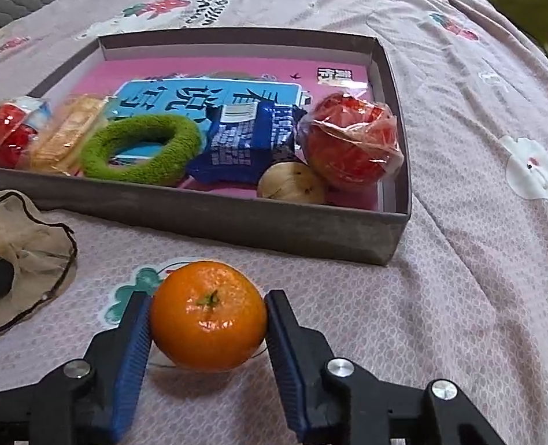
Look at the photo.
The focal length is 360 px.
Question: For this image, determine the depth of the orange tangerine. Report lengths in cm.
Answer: 10.0 cm.

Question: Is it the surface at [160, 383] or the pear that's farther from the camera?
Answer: Can't see any pear.

